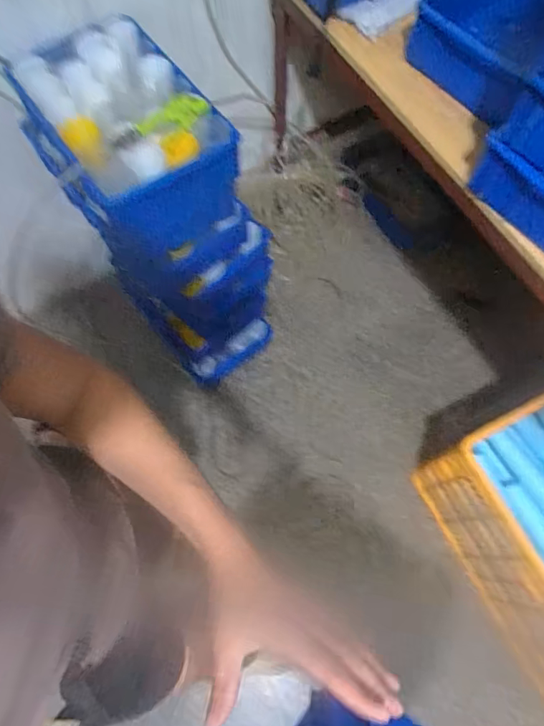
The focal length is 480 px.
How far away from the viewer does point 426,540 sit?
1.225 meters

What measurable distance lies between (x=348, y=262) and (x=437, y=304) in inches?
12.82

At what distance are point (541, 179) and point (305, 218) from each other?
99.5cm

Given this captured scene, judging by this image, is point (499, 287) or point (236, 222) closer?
point (236, 222)

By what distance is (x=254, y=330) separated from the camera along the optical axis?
1.450 metres

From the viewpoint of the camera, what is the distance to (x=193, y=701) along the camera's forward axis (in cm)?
120.7

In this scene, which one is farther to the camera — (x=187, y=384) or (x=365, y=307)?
(x=365, y=307)

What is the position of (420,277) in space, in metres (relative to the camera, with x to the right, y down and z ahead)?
(0.499, -0.287, 1.593)

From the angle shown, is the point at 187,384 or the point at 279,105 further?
the point at 187,384

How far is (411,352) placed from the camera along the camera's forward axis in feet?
4.818

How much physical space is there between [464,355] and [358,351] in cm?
34.2

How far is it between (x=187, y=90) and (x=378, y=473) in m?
1.039

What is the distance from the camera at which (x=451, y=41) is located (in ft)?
2.462

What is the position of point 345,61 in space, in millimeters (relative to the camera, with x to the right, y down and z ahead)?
(130, -531, 842)

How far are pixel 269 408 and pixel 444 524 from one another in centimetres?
57.7

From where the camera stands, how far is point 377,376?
56.89 inches

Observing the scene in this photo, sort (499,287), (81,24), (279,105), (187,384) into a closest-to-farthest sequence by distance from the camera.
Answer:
(81,24)
(279,105)
(187,384)
(499,287)

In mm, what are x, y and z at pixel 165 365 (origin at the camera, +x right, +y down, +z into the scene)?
(-301, 7, 1359)

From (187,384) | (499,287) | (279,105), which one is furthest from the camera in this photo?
(499,287)

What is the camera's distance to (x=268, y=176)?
1477 mm

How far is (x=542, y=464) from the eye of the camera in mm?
1239

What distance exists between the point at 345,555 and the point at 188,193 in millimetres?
993

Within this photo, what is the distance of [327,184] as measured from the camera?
144.9 cm
